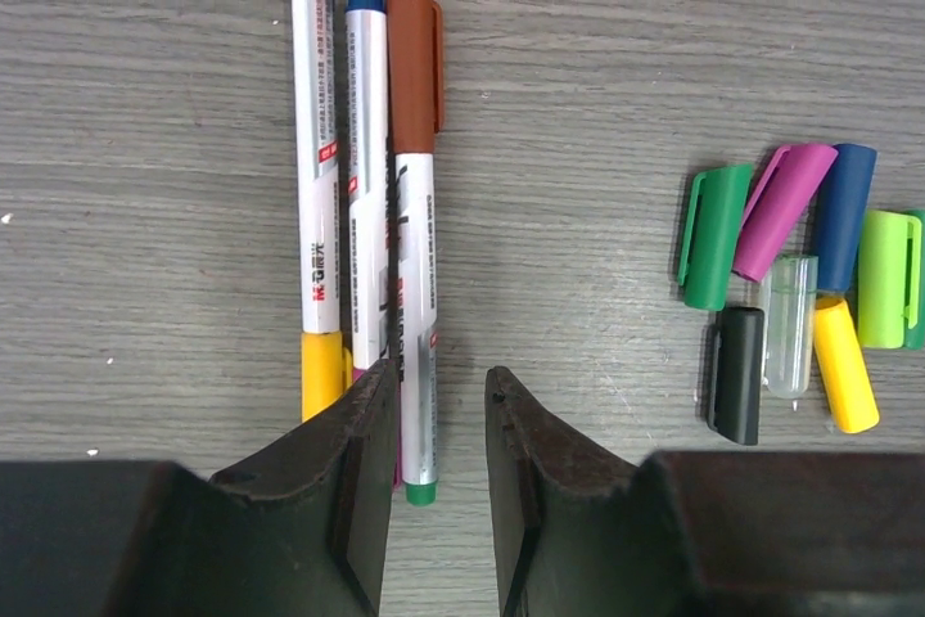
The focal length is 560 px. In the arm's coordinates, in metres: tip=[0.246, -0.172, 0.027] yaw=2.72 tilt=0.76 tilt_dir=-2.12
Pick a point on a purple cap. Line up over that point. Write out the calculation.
Purple cap: at (798, 167)
Where the gripper would land: (436, 373)
Error right in the image ≈ 0.101 m
Error up in the image ≈ 0.056 m
Image right, in the arm's axes = (cos(yaw), sin(yaw)) = (cos(2.72), sin(2.72)) = (-0.912, 0.409)
Image up, in the arm's axes = (-sin(yaw), cos(yaw)) = (-0.409, -0.912)
Move = error right · image right + error up · image up = 0.101 · (-0.912, 0.409) + 0.056 · (-0.409, -0.912) = (-0.115, -0.010) m
Target = tip + move = (0.246, -0.172) + (-0.115, -0.010) = (0.131, -0.182) m
Length of the move = √((-0.115)² + (-0.010)²) = 0.115 m
Lined up before moving (within 0.02 m)? 0.115 ≥ 0.02, so no
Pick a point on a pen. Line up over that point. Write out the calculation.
Pen: at (415, 70)
Where the gripper would land: (436, 373)
Error right in the image ≈ -0.006 m
Error up in the image ≈ 0.079 m
Image right, in the arm's axes = (cos(yaw), sin(yaw)) = (cos(2.72), sin(2.72)) = (-0.912, 0.409)
Image up, in the arm's axes = (-sin(yaw), cos(yaw)) = (-0.409, -0.912)
Move = error right · image right + error up · image up = -0.006 · (-0.912, 0.409) + 0.079 · (-0.409, -0.912) = (-0.027, -0.075) m
Target = tip + move = (0.246, -0.172) + (-0.027, -0.075) = (0.219, -0.247) m
Length of the move = √((-0.027)² + (-0.075)²) = 0.080 m
Lined up before moving (within 0.02 m)? 0.080 ≥ 0.02, so no
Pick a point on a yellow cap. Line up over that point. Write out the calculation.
Yellow cap: at (851, 397)
Where the gripper would land: (436, 373)
Error right in the image ≈ 0.127 m
Error up in the image ≈ -0.011 m
Image right, in the arm's axes = (cos(yaw), sin(yaw)) = (cos(2.72), sin(2.72)) = (-0.912, 0.409)
Image up, in the arm's axes = (-sin(yaw), cos(yaw)) = (-0.409, -0.912)
Move = error right · image right + error up · image up = 0.127 · (-0.912, 0.409) + (-0.011) · (-0.409, -0.912) = (-0.111, 0.062) m
Target = tip + move = (0.246, -0.172) + (-0.111, 0.062) = (0.135, -0.110) m
Length of the move = √((-0.111)² + 0.062²) = 0.127 m
Lined up before moving (within 0.02 m)? 0.127 ≥ 0.02, so no
